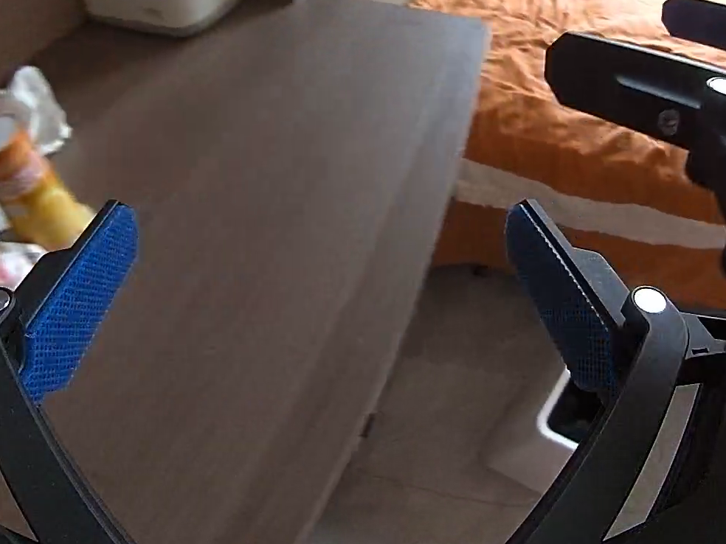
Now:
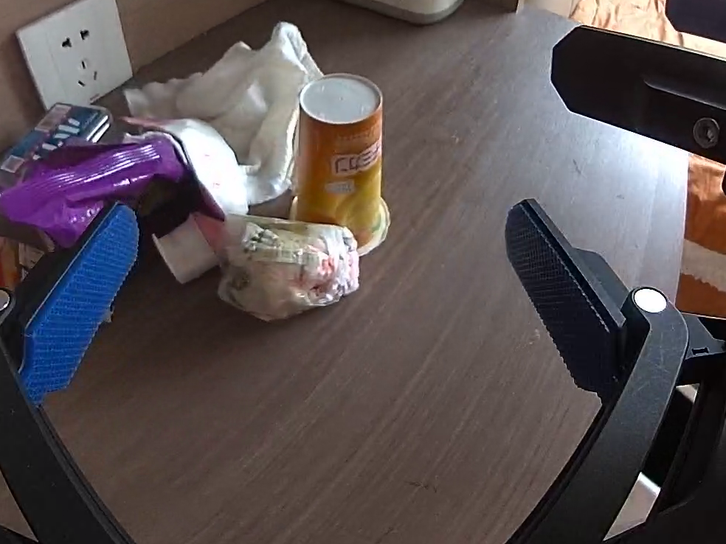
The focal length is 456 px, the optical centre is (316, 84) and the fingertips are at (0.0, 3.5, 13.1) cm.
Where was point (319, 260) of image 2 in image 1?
out of view
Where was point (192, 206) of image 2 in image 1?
out of view
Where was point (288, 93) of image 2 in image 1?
[17, 129]
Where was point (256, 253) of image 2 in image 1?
out of view
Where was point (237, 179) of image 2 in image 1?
out of view
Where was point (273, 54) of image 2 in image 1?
[8, 97]
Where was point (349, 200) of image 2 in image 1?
[31, 220]
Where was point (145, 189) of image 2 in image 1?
out of view
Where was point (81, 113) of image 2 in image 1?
out of view
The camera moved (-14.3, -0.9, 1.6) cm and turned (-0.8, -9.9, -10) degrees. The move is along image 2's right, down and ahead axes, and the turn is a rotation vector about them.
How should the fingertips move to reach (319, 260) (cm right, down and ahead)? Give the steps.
In image 1: out of view, so can't triangulate
Estimated depth: about 18.2 cm
Right of the camera: about 0.1 cm
Down from the camera: about 7.4 cm
Offset = (right, down, depth) - fingertips = (0.1, 7.4, 18.2) - (0.0, 3.5, 13.1) = (0.1, 3.9, 5.1) cm
If I closed now, would that point be between the fingertips? no
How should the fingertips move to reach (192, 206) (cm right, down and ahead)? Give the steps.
In image 1: out of view, so can't triangulate
Estimated depth: about 21.9 cm
Right of the camera: about -6.3 cm
Down from the camera: about 6.2 cm
Offset = (right, down, depth) - fingertips = (-6.3, 6.2, 21.9) - (0.0, 3.5, 13.1) = (-6.3, 2.7, 8.8) cm
If I closed now, would that point be between the fingertips? no
